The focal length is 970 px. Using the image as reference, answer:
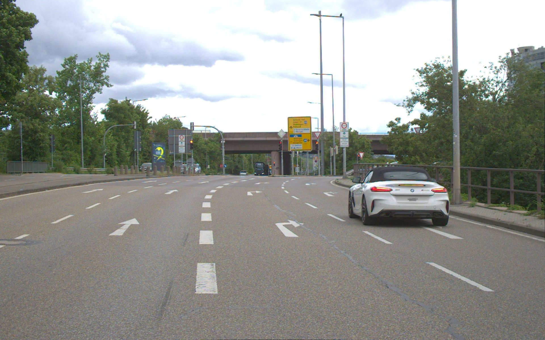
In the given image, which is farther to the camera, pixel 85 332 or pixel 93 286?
pixel 93 286

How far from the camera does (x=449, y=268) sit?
44.6 ft

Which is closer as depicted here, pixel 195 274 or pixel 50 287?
pixel 50 287

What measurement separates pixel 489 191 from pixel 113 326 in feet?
79.1

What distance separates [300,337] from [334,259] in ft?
21.0

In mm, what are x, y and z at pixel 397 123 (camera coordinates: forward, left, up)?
(44250, -5767, 1970)

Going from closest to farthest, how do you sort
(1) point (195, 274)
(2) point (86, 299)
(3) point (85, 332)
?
1. (3) point (85, 332)
2. (2) point (86, 299)
3. (1) point (195, 274)

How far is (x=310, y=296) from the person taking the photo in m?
10.7

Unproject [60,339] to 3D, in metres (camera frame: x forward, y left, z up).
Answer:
(7.93, 1.71, -1.41)

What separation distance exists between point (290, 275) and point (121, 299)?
2948 millimetres

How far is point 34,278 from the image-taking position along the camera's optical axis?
38.8 feet

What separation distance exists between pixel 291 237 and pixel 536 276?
637 cm

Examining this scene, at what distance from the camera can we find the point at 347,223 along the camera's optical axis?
21828 millimetres

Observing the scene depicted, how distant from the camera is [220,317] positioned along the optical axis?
921 centimetres

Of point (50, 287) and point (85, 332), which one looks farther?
point (50, 287)

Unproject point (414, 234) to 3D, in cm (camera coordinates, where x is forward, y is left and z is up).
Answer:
(1948, -287, -136)

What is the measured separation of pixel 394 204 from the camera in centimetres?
2028

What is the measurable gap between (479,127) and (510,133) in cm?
141

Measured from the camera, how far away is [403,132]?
44.2 metres

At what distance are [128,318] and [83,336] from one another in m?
1.02

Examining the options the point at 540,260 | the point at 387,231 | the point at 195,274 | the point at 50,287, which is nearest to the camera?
the point at 50,287

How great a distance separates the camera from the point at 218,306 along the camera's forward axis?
9.84m

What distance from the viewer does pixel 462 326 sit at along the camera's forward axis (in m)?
8.74
